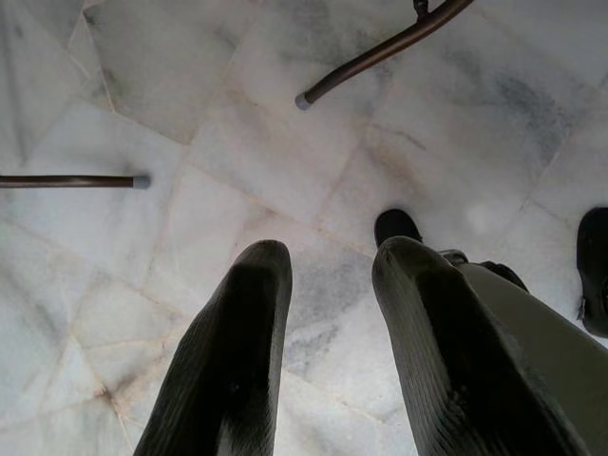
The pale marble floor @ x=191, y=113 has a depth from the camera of 69.8 centimetres.
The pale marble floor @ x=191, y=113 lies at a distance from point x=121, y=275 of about 33.8 centimetres.
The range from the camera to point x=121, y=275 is 74.4 centimetres.
